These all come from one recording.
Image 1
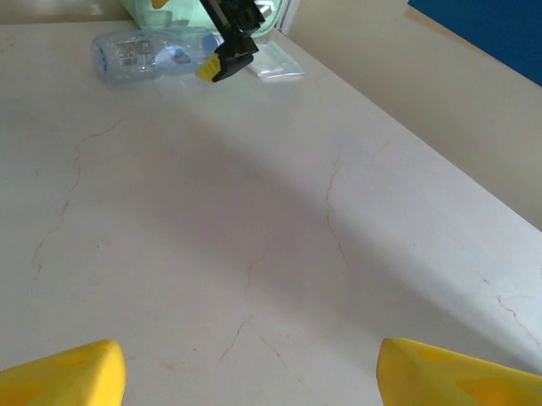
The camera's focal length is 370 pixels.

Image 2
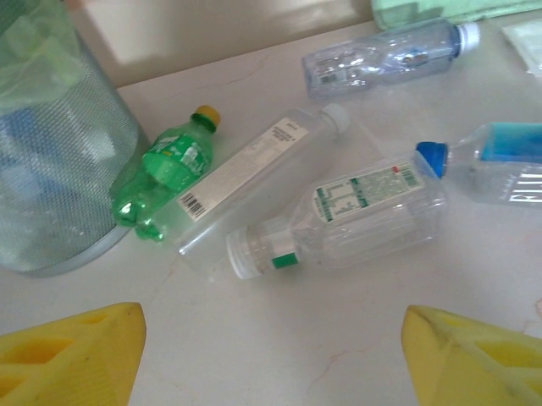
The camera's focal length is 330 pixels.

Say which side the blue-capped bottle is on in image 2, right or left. right
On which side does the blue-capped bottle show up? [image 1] left
